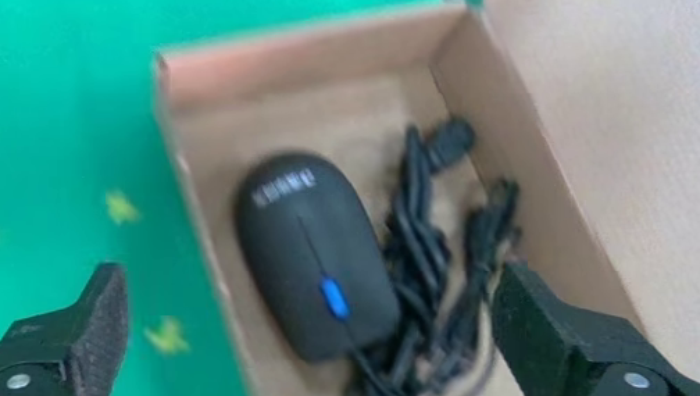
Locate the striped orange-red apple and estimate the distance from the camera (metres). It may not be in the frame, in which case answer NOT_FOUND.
NOT_FOUND
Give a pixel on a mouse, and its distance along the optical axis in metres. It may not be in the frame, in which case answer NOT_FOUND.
(314, 256), 0.296 meters
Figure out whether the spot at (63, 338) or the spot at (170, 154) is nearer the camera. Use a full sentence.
Between the spot at (63, 338) and the spot at (170, 154), the nearer to the camera turns out to be the spot at (63, 338).
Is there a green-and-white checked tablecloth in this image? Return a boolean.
false
